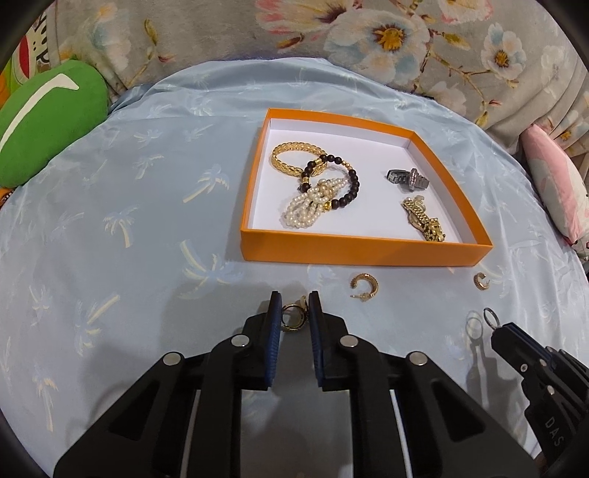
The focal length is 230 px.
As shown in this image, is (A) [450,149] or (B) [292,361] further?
(A) [450,149]

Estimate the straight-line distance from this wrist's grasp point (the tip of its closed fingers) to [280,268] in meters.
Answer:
0.02

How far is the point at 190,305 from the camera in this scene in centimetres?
12.1

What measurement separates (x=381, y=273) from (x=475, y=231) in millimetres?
114

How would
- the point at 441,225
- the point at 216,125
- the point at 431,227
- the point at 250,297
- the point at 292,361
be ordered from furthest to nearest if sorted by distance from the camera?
the point at 216,125, the point at 441,225, the point at 431,227, the point at 250,297, the point at 292,361

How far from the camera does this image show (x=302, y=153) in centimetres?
23.7

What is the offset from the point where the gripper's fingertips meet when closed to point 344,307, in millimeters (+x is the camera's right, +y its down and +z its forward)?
(31, 7, 2)

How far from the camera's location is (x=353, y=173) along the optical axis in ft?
0.69

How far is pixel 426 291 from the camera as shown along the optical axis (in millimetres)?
144

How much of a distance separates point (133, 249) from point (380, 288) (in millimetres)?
182

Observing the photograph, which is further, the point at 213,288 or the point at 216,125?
the point at 216,125

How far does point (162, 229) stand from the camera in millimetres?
155

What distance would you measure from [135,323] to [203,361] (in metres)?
0.07

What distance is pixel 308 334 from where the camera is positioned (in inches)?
4.70

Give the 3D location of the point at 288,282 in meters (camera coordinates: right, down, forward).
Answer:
(-0.004, 0.027, 0.140)

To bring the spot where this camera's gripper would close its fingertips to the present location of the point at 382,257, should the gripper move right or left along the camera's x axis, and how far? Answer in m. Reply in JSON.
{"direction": "right", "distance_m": 0.060}

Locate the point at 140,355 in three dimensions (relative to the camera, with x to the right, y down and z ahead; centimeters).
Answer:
(-8.9, 6.7, 9.5)

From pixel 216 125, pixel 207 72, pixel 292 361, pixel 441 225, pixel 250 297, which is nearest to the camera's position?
pixel 292 361

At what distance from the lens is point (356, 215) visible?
0.18m

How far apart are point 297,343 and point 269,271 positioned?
49mm

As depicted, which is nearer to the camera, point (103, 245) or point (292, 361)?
point (292, 361)

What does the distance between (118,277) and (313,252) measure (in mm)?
139

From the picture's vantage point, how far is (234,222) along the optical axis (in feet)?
0.55

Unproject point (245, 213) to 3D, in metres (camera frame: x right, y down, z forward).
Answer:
(-0.029, -0.016, 0.134)

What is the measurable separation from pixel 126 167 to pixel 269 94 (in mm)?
244

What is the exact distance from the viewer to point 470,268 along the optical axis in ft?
0.53

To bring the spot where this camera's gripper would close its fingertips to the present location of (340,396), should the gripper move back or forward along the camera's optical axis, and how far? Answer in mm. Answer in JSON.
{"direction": "back", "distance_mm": 33}
